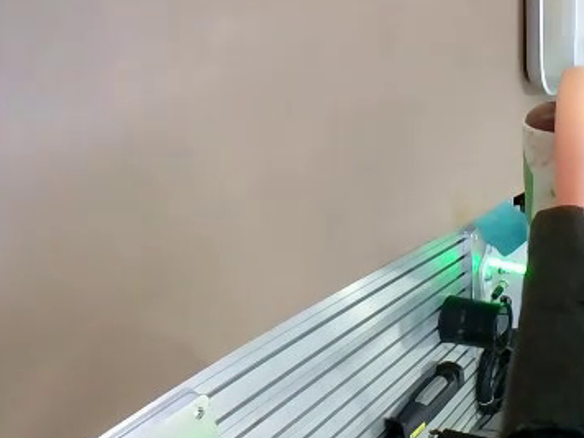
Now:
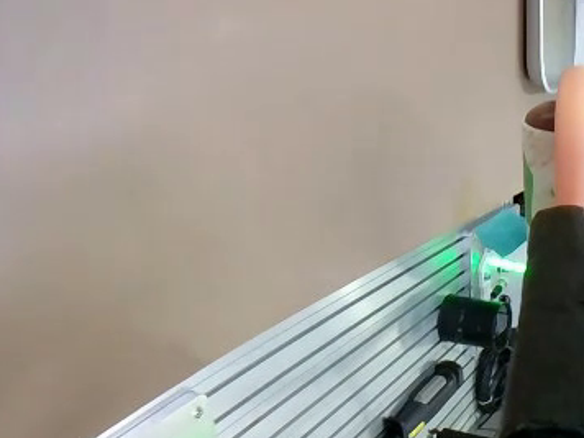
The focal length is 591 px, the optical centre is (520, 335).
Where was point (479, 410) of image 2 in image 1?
[480, 411]
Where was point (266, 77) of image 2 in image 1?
[268, 79]
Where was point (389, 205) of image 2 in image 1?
[390, 207]
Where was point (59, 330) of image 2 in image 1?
[63, 330]
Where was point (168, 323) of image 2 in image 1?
[170, 324]
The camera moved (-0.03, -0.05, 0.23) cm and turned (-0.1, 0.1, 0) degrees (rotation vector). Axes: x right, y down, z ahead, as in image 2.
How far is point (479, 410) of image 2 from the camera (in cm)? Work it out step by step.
In image 1: (480, 411)
Lens distortion: small
With the camera's turn undone = (480, 411) rotated by (0.1, -0.1, 0) degrees = (479, 410)
Parallax in x = 479 - 479 = 0 px, too small to triangulate
Estimated depth ≈ 119.3 cm
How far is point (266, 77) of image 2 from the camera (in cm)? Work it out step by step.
In image 1: (268, 79)
Lens distortion: too large to triangulate
Estimated depth ≈ 32.0 cm
